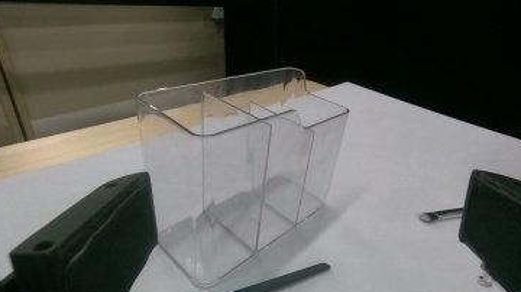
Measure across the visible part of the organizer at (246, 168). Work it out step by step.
True size ≈ 11.5 cm
Edge pixels: (236, 77), (264, 246)
Size in pixels = sqrt((264 - 236)^2 + (246 - 77)^2) = 171 px
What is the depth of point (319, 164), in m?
0.22
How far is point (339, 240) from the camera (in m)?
0.23
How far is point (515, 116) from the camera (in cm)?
88.4
